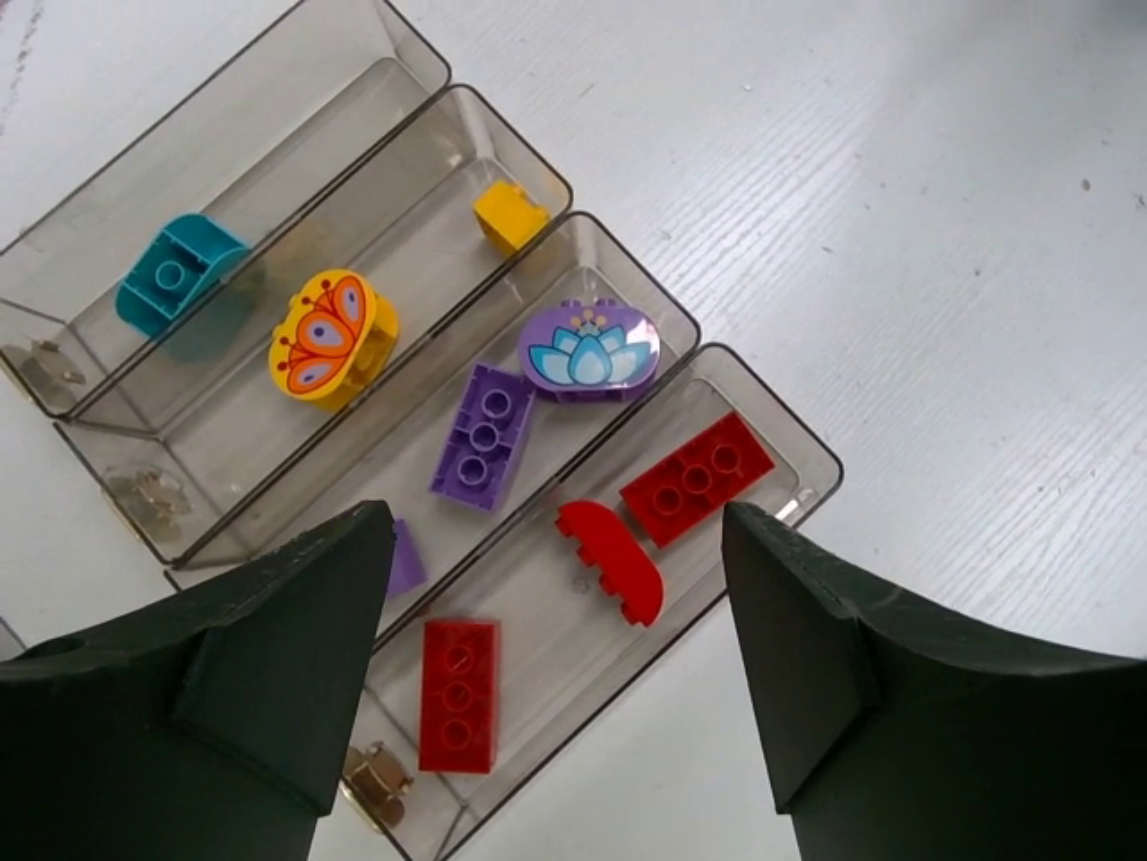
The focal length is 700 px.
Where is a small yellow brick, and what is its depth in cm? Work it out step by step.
Position in the image: (508, 216)
Opposite edges: (487, 236), (525, 198)
Span in the image = √((525 − 487)² + (236 − 198)²) = 54 px
Real span ≈ 2.4 cm
Distance = focal length × real span ÷ span in the image = 700 × 2.4 ÷ 54 = 31.1 cm
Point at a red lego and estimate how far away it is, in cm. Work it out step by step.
Position in the image: (703, 476)
Opposite edges: (638, 521), (755, 438)
Span in the image = √((755 − 638)² + (521 − 438)²) = 143 px
Real span ≈ 6.4 cm
Distance = focal length × real span ÷ span in the image = 700 × 6.4 ÷ 143 = 31.3 cm
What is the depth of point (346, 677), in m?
0.123
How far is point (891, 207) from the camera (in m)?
0.345
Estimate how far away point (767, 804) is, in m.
0.316
